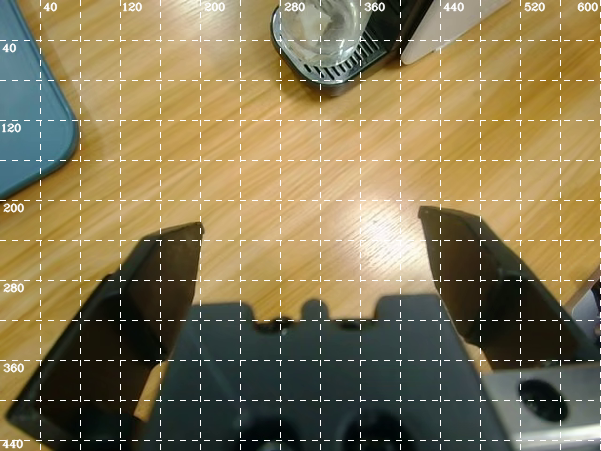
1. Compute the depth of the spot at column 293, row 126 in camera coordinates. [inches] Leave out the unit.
9.6
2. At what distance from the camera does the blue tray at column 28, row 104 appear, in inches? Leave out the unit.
8.3
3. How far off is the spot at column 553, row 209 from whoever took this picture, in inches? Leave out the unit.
10.6
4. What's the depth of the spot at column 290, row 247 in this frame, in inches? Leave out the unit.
9.2
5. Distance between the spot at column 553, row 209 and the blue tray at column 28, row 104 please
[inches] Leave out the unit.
18.5
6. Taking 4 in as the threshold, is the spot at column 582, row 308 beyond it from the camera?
Yes.
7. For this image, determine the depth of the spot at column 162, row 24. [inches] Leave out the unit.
9.2
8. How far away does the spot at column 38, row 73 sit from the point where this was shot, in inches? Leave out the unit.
8.5
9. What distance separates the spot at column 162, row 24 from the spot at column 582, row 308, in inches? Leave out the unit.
17.9
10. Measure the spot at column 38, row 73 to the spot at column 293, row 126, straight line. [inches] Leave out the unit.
8.2
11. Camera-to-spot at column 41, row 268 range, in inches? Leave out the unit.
8.2
